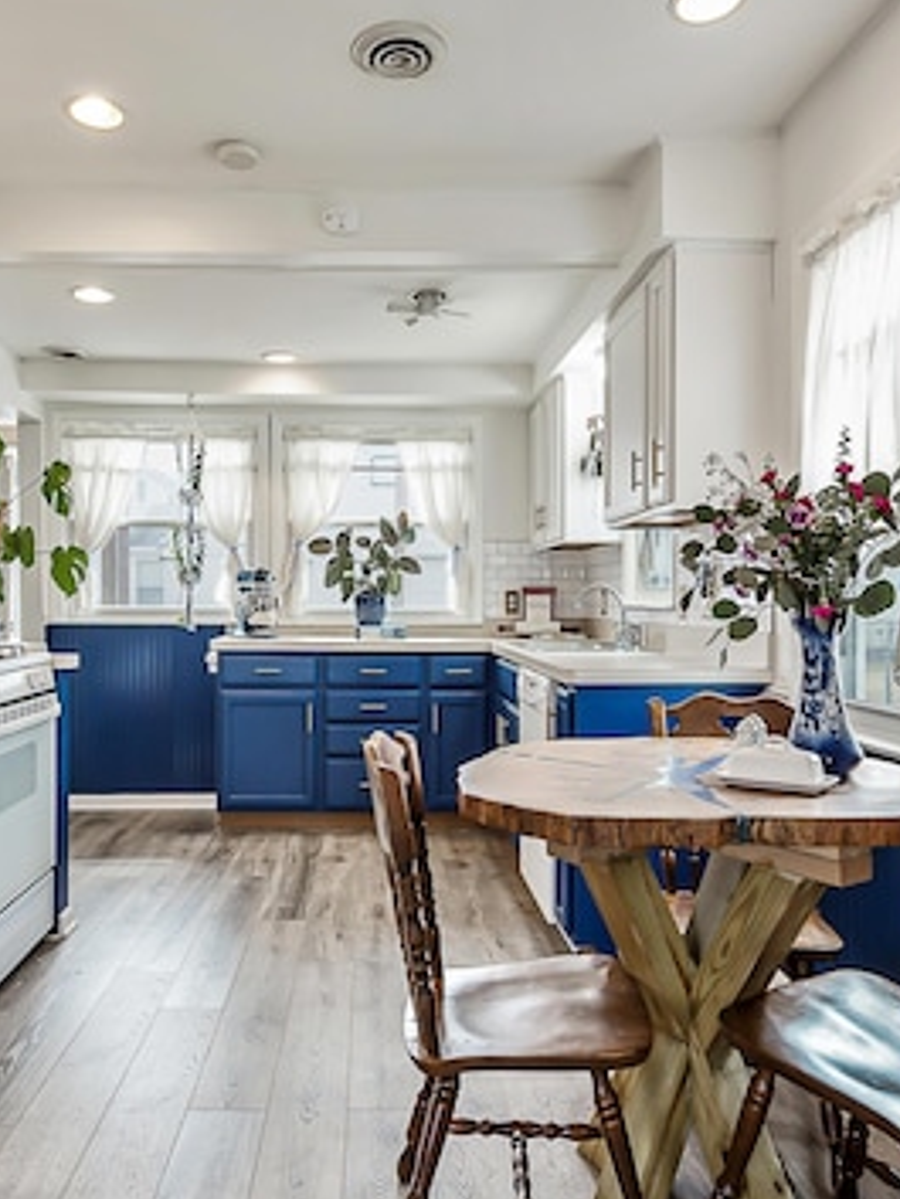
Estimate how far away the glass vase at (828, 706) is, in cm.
181.1
